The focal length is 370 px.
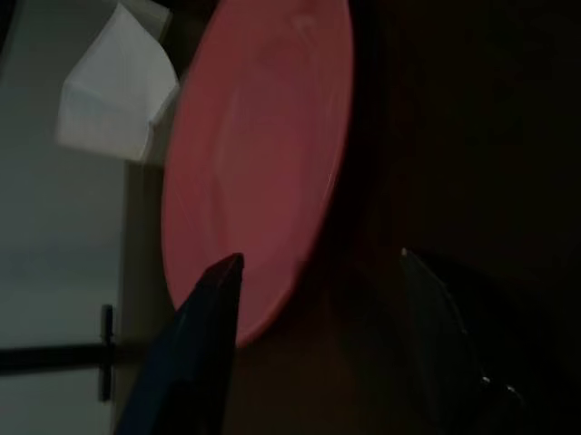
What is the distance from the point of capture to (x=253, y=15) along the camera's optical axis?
0.681 ft

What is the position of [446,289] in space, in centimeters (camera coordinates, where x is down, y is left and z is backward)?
(1.5, -3.2, -7.8)

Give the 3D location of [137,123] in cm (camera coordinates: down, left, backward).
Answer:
(-10.5, 17.1, -40.8)

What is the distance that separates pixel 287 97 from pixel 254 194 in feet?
0.171

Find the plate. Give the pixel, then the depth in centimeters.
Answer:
(263,154), 19.5 centimeters

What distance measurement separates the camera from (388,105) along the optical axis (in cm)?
12.2

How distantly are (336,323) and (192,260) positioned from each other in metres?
0.134

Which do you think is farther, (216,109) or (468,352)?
(216,109)

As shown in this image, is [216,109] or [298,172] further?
[216,109]

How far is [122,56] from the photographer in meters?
0.363

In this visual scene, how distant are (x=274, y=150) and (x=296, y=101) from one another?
0.088 ft

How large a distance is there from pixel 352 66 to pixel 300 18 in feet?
0.246

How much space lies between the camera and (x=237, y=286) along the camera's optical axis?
0.098m

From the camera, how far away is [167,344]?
71mm

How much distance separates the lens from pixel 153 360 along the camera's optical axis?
2.70 inches

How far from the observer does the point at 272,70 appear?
0.645 ft

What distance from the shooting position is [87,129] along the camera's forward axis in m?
0.396

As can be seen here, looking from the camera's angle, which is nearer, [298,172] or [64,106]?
[298,172]
